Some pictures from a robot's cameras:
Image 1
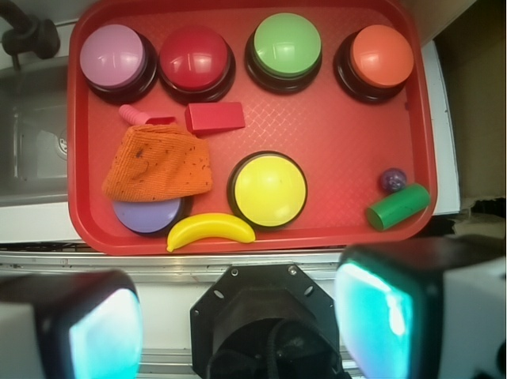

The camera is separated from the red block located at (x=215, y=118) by 11.5 inches.
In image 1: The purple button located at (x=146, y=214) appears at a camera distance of 10.9 inches.
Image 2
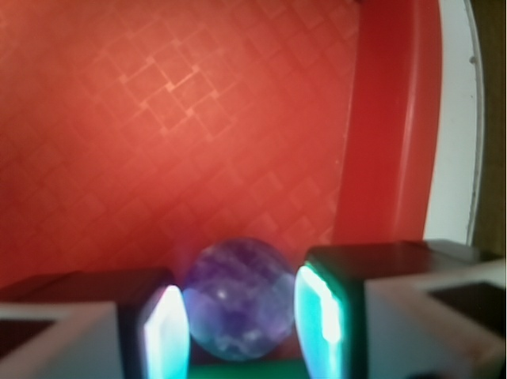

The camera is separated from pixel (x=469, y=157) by 4.0 inches.
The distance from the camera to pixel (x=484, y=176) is 4.1 inches.
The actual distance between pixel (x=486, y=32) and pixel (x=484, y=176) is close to 2.5 inches.
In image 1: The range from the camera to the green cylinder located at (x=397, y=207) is 10.6 inches.
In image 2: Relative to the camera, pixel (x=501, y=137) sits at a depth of 3.9 inches.
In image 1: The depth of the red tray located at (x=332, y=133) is 12.1 inches.
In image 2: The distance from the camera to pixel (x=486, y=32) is 3.8 inches.
